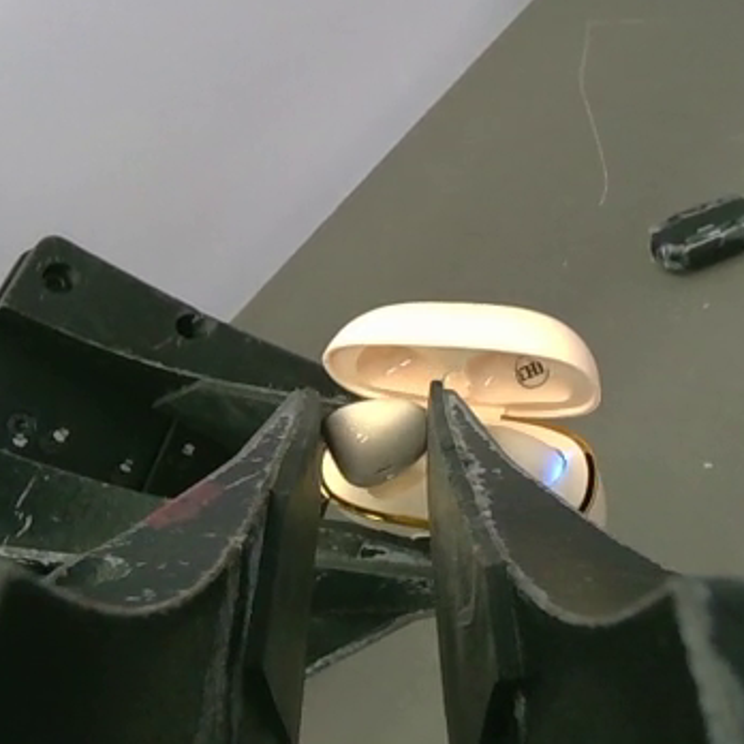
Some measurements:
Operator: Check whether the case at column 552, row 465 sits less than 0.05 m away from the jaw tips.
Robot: yes
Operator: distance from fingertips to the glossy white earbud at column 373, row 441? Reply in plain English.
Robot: About 0.006 m from the glossy white earbud at column 373, row 441.
